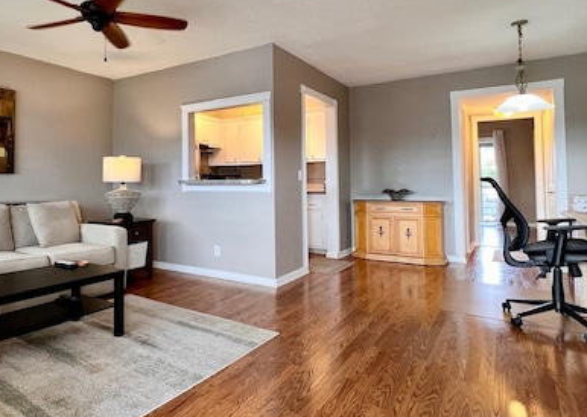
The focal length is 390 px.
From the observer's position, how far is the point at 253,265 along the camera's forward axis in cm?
412

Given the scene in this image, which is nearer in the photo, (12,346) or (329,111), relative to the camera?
(12,346)

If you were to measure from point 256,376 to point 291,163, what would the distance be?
8.36 ft

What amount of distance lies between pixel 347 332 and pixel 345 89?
13.5ft

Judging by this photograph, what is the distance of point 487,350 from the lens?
2.68 metres

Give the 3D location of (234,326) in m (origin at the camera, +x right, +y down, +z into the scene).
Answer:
(-0.45, 0.85, 2.88)

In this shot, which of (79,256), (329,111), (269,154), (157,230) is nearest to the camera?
(79,256)

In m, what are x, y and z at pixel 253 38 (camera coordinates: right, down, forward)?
(-0.42, -1.66, 3.78)

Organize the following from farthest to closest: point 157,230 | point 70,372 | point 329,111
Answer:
point 329,111, point 157,230, point 70,372

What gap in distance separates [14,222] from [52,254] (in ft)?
2.35

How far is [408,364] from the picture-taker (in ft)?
7.98

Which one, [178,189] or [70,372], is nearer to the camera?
[70,372]

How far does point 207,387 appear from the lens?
202 centimetres

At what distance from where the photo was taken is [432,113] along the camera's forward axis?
567 cm

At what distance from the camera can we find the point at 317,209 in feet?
19.2

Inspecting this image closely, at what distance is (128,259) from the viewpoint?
12.6ft

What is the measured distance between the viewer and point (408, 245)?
18.0 feet

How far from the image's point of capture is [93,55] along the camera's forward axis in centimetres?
397

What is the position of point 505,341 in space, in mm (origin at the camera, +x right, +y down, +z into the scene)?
(1303, 840, 2845)

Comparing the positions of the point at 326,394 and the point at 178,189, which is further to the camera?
the point at 178,189

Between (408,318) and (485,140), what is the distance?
785 centimetres

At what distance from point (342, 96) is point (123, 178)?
3.36 metres

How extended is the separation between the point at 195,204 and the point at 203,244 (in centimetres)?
46
